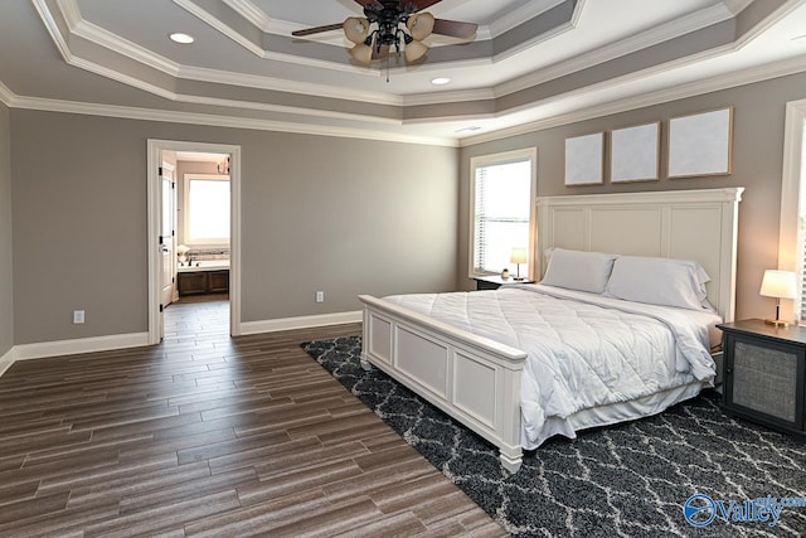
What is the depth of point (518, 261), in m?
5.746
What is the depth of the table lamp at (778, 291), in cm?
331.4
